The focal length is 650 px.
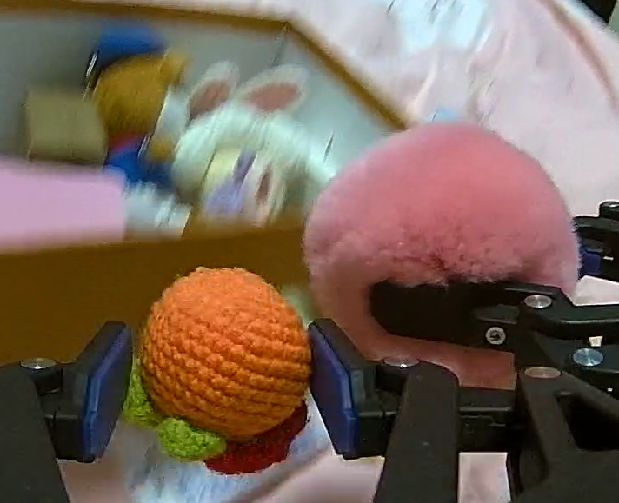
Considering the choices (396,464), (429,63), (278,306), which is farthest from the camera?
(429,63)

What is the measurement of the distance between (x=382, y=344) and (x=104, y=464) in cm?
14.7

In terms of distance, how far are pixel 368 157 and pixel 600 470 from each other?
0.133 metres

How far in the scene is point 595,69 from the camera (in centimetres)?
79.6

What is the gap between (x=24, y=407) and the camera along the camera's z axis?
0.086m

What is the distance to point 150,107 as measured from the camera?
340mm

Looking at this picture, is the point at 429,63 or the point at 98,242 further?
the point at 429,63

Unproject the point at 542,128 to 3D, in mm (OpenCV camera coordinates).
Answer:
(183, -91, 476)

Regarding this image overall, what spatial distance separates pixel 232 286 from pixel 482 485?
23.2 cm

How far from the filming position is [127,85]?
34.2 centimetres

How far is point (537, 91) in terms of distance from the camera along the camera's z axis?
518 mm

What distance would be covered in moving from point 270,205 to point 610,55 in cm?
67.4

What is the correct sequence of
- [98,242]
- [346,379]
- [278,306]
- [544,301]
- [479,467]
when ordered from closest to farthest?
1. [346,379]
2. [278,306]
3. [544,301]
4. [98,242]
5. [479,467]

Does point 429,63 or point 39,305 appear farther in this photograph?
point 429,63

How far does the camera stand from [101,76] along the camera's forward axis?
35.4cm

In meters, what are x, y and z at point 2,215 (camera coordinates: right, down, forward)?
(-0.134, -0.014, 0.261)

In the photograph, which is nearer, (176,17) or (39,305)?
(39,305)

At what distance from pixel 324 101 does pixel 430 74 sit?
17.3 cm

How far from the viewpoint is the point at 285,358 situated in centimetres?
13.5

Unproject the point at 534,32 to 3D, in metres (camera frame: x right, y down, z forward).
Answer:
(0.275, -0.253, 0.712)

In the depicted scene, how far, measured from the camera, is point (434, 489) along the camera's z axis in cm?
6.9

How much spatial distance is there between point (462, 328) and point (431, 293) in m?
0.013

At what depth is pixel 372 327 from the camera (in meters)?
0.186
